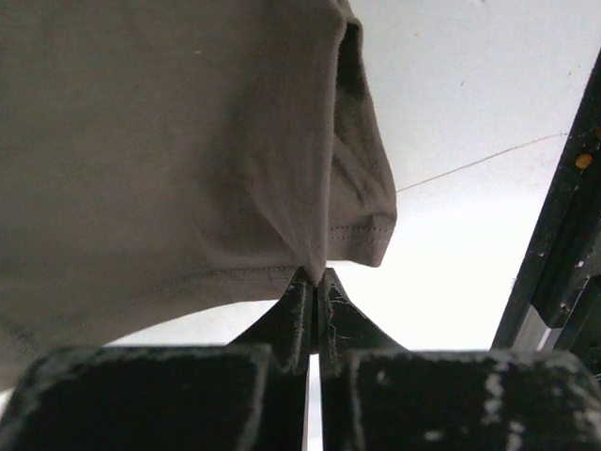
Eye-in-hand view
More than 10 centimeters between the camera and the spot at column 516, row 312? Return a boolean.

True

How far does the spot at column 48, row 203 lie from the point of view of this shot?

It's about 16.8 centimeters away.

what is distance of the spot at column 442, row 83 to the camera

Somewhere near 14.7 centimeters.

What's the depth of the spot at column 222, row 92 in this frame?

It's about 15.0 centimeters away.

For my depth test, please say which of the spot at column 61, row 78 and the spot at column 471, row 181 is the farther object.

The spot at column 471, row 181 is further.

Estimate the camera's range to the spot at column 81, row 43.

Roughly 13.7 centimeters from the viewpoint.

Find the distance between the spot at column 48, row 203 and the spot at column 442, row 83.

They're about 16.2 centimeters apart.

